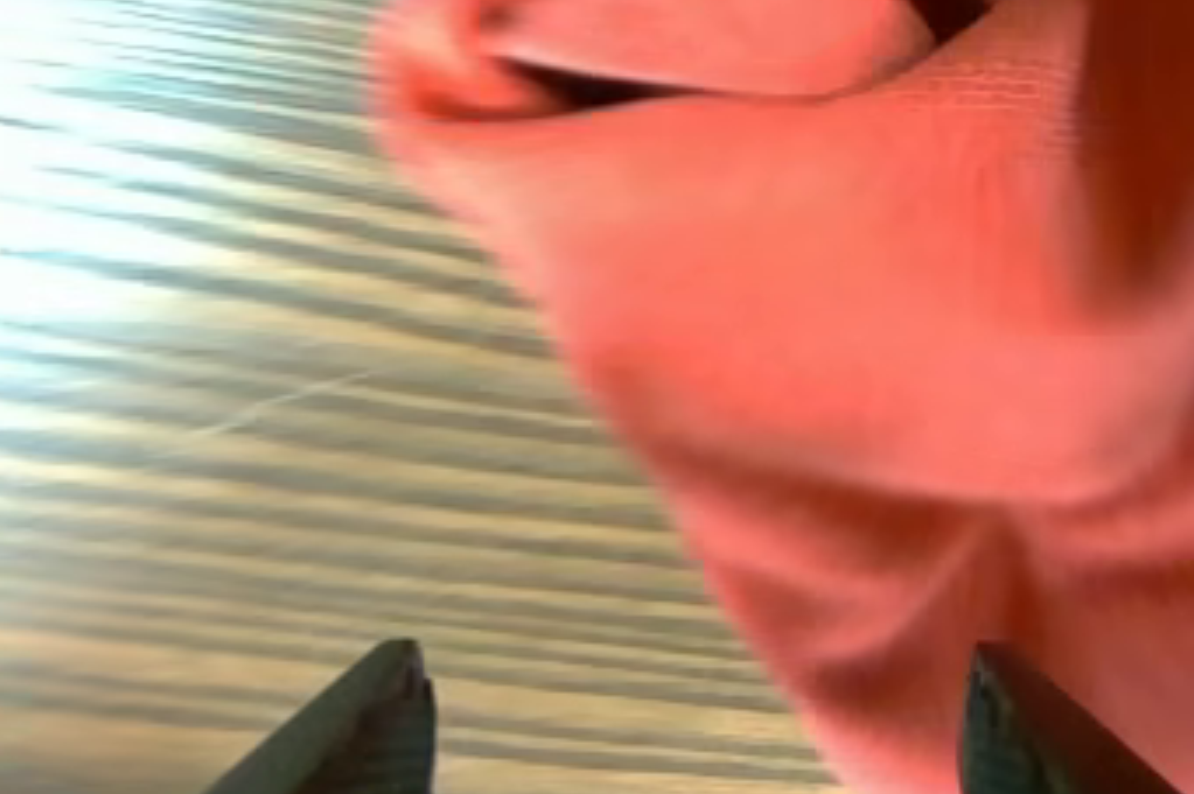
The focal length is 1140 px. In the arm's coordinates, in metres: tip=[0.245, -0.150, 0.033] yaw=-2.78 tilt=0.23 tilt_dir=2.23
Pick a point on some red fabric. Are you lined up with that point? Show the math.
Red fabric: at (1104, 103)
Where the gripper would land: (672, 345)
Gap right in the picture ≈ 0.043 m
Gap up in the picture ≈ 0.031 m
Picture right, in the arm's axes = (cos(yaw), sin(yaw)) = (cos(-2.78), sin(-2.78)) = (-0.935, -0.354)
Picture up, in the arm's axes = (-sin(yaw), cos(yaw)) = (0.354, -0.935)
Move = gap right × picture right + gap up × picture up = 0.043 × (-0.935, -0.354) + 0.031 × (0.354, -0.935) = (-0.029, -0.044) m
Target = tip + move = (0.245, -0.150) + (-0.029, -0.044) = (0.216, -0.194) m
Distance to move = √((-0.029)² + (-0.044)²) = 0.053 m
Lined up (within 0.02 m)? 0.053 ≥ 0.02, so no
